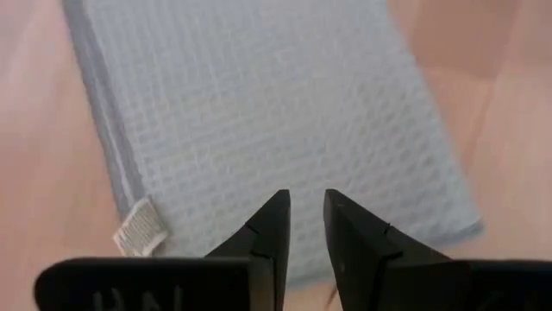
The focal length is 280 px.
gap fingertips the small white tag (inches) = 4
